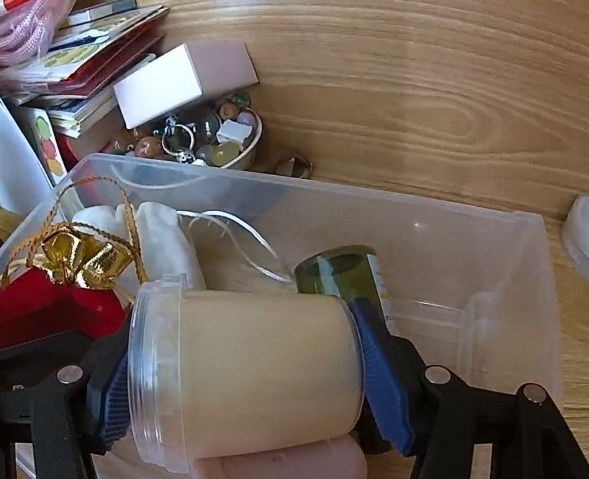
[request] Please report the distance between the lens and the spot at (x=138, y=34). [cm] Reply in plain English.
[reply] The distance from the camera to the spot at (x=138, y=34) is 20.6 cm.
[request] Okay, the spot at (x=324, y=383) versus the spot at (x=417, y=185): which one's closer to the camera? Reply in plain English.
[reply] From the camera's viewpoint, the closer of the spot at (x=324, y=383) and the spot at (x=417, y=185) is the spot at (x=324, y=383).
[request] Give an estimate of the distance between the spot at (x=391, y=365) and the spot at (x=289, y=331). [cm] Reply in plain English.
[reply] In the real scene, the spot at (x=391, y=365) and the spot at (x=289, y=331) are separated by 3.1 cm, point to point.
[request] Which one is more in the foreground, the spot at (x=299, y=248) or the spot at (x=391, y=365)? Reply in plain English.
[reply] Comparing the spot at (x=299, y=248) and the spot at (x=391, y=365), the smaller distance from the camera belongs to the spot at (x=391, y=365).
